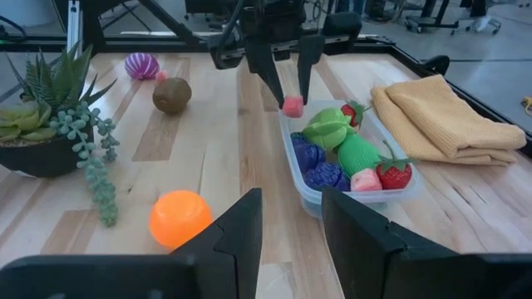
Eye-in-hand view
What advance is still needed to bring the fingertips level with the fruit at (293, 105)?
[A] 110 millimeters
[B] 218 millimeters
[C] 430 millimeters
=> B
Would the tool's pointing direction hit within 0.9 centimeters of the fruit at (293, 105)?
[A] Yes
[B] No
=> B
